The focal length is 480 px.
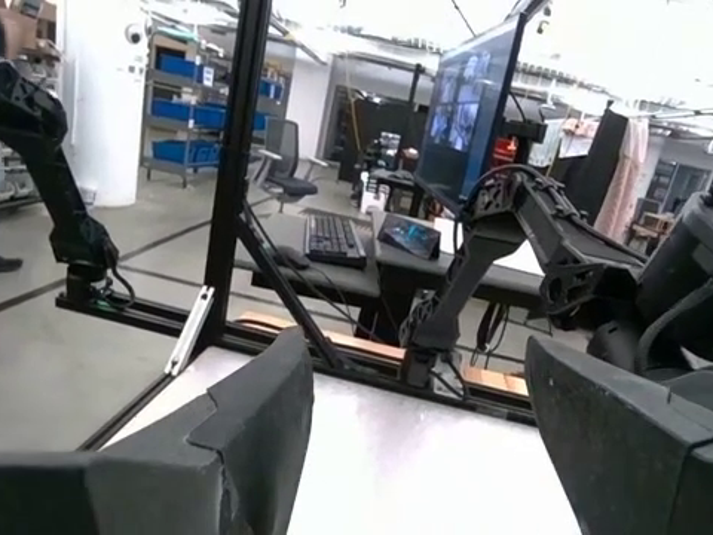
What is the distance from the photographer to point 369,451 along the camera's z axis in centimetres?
65.3

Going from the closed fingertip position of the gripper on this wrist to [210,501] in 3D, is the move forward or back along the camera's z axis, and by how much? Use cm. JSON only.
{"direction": "back", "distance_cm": 5.3}

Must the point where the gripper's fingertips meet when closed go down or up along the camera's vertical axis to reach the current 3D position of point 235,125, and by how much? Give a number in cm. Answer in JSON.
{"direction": "up", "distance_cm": 23.3}

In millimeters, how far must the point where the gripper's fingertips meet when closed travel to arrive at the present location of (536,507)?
615

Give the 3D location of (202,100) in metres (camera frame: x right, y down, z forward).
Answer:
(-1.717, -1.874, 5.467)

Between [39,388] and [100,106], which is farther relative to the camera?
[100,106]

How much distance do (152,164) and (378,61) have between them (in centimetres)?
273.0

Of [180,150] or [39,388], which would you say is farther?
[180,150]

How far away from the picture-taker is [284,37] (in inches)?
199.51

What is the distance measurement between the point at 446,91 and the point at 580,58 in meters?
4.340

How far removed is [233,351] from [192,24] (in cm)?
534.8

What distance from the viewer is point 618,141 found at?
3368 mm

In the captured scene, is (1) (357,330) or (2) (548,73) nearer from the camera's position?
(1) (357,330)

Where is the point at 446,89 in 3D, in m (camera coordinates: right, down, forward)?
(0.268, -0.525, 1.413)

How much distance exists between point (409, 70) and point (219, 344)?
193.26 inches

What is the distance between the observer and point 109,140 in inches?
158.44

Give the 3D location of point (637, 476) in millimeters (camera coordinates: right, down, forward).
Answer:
(40, 29, 65)

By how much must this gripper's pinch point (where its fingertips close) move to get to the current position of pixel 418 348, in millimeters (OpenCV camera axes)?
(89, 117, 699)

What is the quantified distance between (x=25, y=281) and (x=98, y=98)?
72.27 inches

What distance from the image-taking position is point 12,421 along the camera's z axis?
5.561 ft

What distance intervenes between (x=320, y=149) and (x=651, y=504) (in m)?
5.429

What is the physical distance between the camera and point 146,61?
161.99 inches

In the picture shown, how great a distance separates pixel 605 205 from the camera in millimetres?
3495

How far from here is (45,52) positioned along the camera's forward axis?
361.7 centimetres

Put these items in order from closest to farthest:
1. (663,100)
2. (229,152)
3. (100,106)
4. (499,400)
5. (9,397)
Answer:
(229,152) → (499,400) → (9,397) → (100,106) → (663,100)

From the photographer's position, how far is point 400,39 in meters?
5.021

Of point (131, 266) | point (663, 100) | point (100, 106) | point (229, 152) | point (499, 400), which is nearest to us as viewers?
point (229, 152)
